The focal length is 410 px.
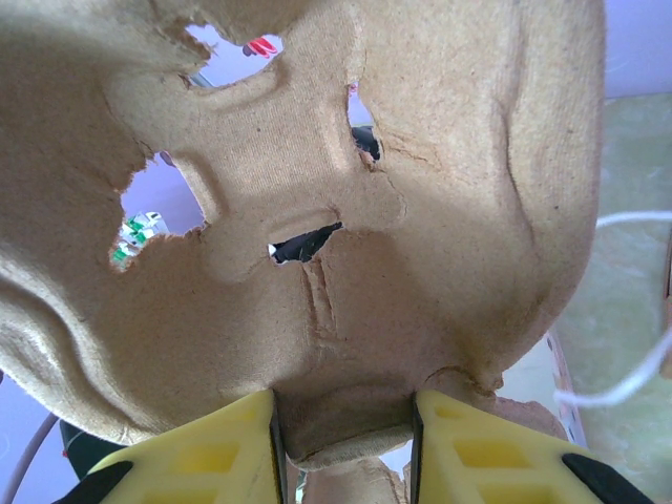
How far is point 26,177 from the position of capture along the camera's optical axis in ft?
0.225

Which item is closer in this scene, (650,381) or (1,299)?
(1,299)

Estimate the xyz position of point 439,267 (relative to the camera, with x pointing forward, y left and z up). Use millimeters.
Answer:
(91, -22, -3)

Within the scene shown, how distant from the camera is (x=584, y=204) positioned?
2.98 inches

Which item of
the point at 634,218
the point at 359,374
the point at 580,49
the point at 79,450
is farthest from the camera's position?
the point at 634,218

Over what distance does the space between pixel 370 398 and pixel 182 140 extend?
0.067 m

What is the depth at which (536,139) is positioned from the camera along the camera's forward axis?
0.071 metres

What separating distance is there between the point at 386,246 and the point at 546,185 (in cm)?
3.5

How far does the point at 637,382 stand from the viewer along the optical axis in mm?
392

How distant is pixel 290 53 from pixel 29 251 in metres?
0.058

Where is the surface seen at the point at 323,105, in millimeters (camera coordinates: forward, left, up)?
(81, 3, 29)

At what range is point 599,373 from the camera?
412mm

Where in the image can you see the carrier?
(347, 210)

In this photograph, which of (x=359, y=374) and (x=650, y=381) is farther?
(x=650, y=381)

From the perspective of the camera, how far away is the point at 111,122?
77mm

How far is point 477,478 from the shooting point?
0.189 feet

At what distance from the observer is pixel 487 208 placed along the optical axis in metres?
0.080

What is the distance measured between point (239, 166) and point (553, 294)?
0.233ft
